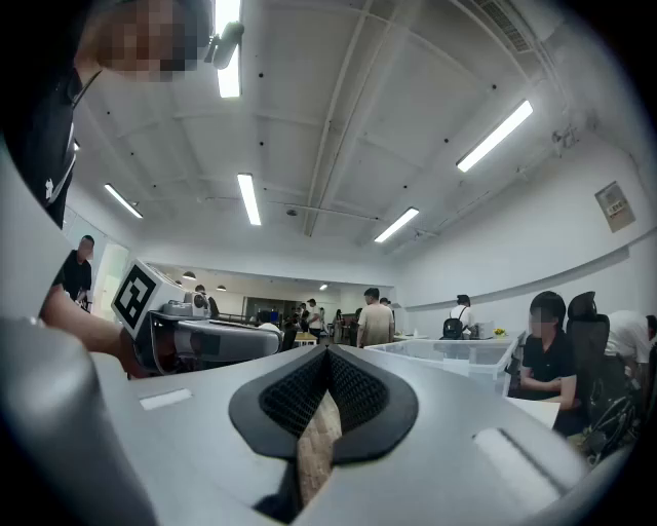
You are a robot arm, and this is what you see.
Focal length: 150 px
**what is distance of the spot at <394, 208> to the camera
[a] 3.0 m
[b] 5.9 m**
[a]

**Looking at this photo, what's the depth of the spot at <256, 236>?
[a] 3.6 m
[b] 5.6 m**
[a]

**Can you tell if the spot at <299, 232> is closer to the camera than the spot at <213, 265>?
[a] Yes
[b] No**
[b]

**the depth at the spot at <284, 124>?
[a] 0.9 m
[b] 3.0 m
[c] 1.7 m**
[c]

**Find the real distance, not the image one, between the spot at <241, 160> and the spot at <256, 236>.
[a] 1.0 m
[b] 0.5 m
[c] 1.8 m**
[c]

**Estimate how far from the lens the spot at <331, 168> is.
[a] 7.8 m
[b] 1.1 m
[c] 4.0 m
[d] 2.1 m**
[d]

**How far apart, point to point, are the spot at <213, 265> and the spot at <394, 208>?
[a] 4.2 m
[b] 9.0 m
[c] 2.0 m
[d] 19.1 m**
[a]

